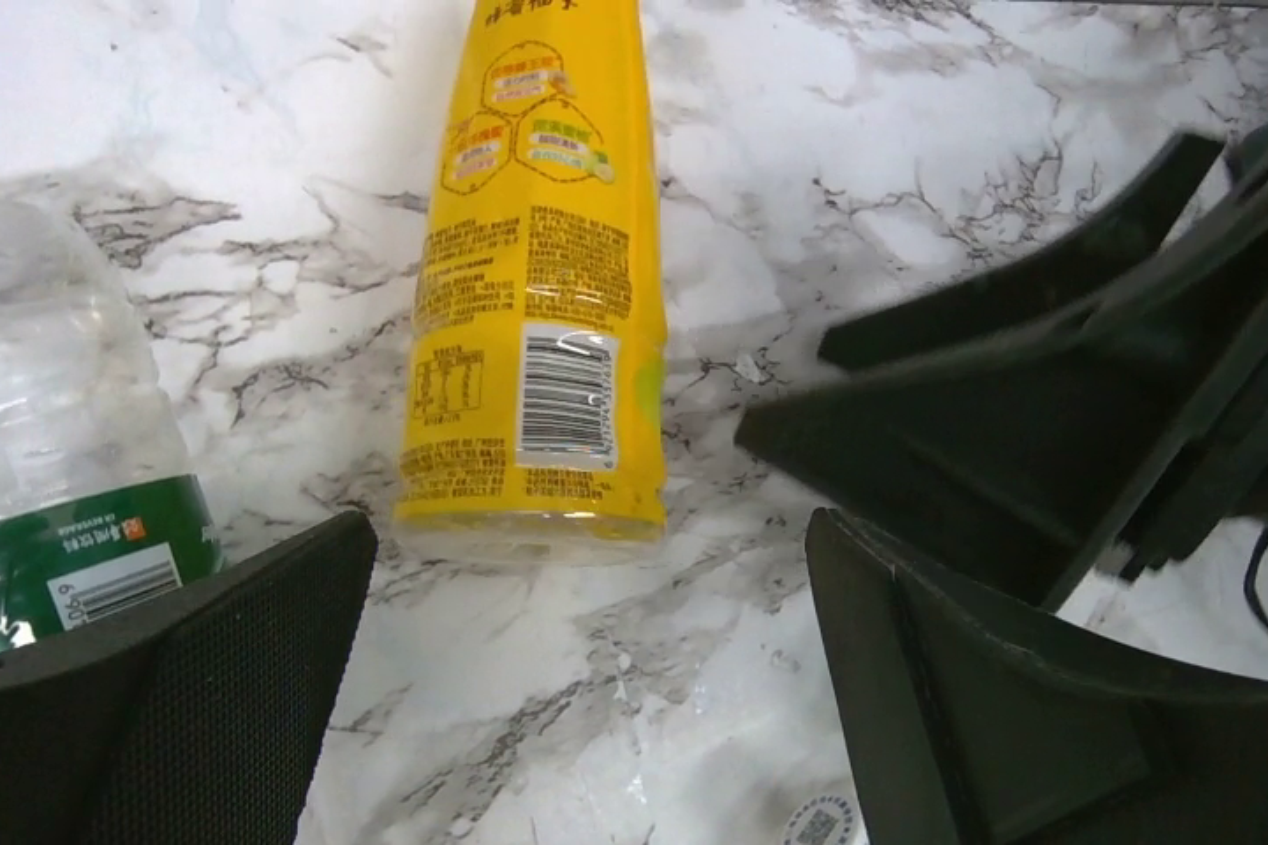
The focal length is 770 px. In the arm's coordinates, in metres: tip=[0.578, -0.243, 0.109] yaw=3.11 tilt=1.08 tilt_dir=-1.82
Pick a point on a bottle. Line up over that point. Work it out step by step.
Bottle: at (39, 527)
Going straight down, the gripper lands at: (564, 529)
Error right in the image: about -0.096 m
Error up in the image: about 0.000 m
Image right, in the arm's axes = (cos(yaw), sin(yaw)) = (cos(3.11), sin(3.11)) = (-1.000, 0.032)
Image up, in the arm's axes = (-sin(yaw), cos(yaw)) = (-0.032, -1.000)
Move = error right * image right + error up * image up = -0.096 * (-1.000, 0.032) + 0.000 * (-0.032, -1.000) = (0.096, -0.003) m
New position = tip + move = (0.578, -0.243) + (0.096, -0.003) = (0.674, -0.246) m
Distance to move = sqrt(0.096^2 + (-0.003)^2) = 0.096 m
Lined up before moving (within 0.02 m)? 0.096 >= 0.02, so no
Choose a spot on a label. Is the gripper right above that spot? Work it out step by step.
Label: at (538, 317)
Going straight down, the gripper lands at: (564, 529)
Error right in the image: about -0.005 m
Error up in the image: about 0.046 m
Image right, in the arm's axes = (cos(yaw), sin(yaw)) = (cos(3.11), sin(3.11)) = (-1.000, 0.032)
Image up, in the arm's axes = (-sin(yaw), cos(yaw)) = (-0.032, -1.000)
Move = error right * image right + error up * image up = -0.005 * (-1.000, 0.032) + 0.046 * (-0.032, -1.000) = (0.004, -0.046) m
New position = tip + move = (0.578, -0.243) + (0.004, -0.046) = (0.582, -0.289) m
Distance to move = sqrt(0.004^2 + (-0.046)^2) = 0.046 m
Lined up (within 0.02 m)? 0.046 >= 0.02, so no
